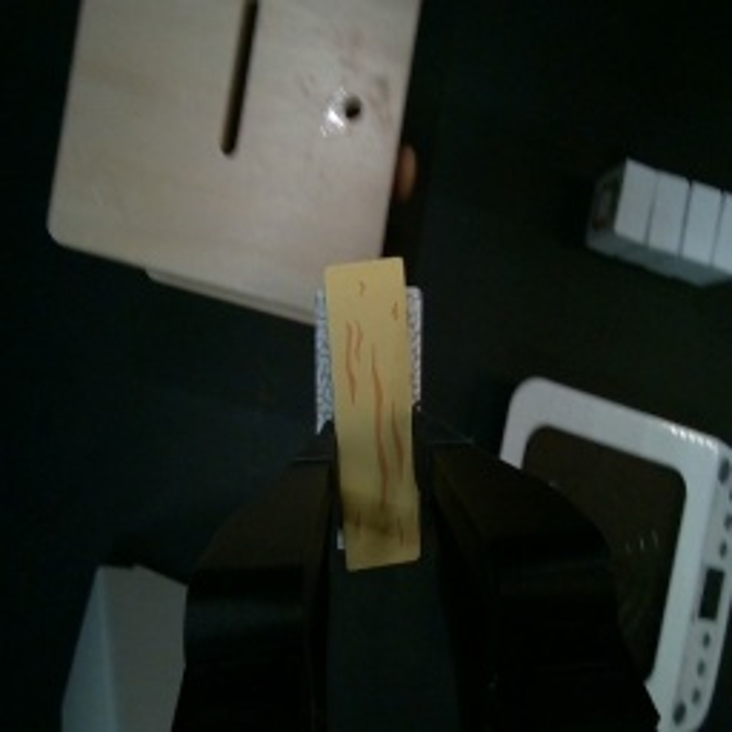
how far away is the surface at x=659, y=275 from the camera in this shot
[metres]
0.308
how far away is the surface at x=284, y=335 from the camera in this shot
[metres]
0.302
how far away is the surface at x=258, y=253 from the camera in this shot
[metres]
0.222
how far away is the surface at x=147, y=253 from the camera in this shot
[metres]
0.220
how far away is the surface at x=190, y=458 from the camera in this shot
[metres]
0.300
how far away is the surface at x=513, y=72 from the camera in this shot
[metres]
0.300
